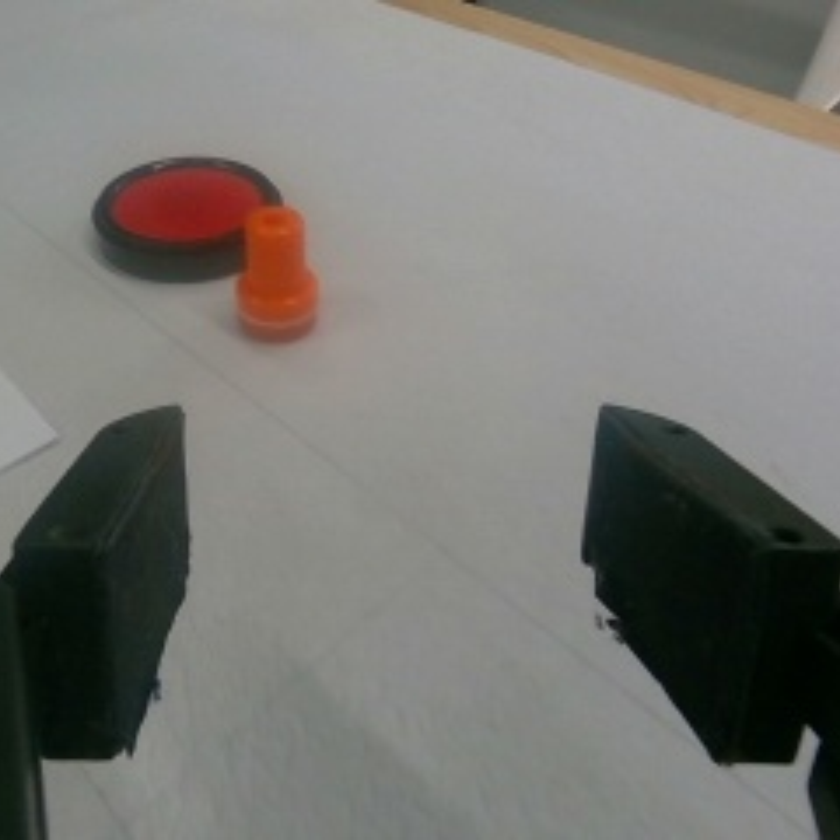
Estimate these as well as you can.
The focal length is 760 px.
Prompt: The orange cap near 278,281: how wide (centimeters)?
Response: 2.2 centimeters

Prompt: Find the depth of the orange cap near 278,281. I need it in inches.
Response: 9.1 inches

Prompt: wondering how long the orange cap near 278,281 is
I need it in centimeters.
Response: 3.9 centimeters

